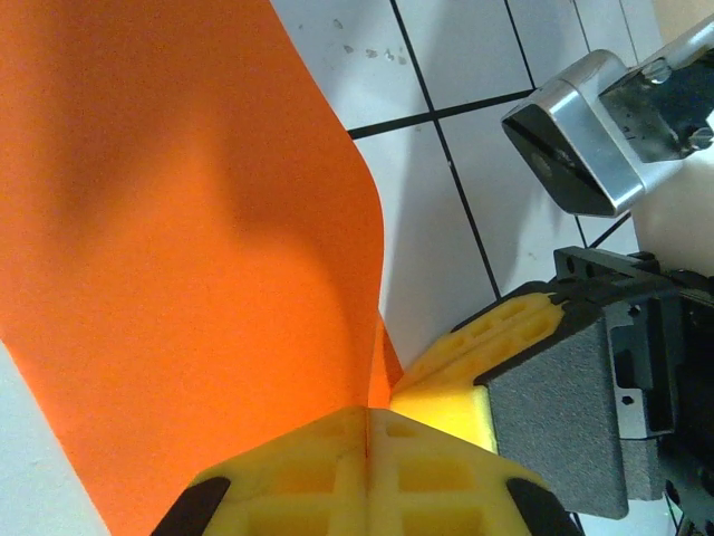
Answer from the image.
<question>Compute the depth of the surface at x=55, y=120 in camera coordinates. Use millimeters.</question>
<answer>approximately 103 mm</answer>
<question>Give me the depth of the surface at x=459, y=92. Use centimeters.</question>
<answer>approximately 20.8 cm</answer>
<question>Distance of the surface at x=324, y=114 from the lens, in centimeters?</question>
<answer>approximately 15.5 cm</answer>
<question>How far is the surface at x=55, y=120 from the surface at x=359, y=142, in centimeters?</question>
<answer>approximately 9.6 cm</answer>
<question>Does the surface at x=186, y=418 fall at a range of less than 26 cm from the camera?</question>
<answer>yes</answer>
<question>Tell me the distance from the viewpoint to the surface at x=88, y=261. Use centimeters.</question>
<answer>approximately 10.4 cm</answer>
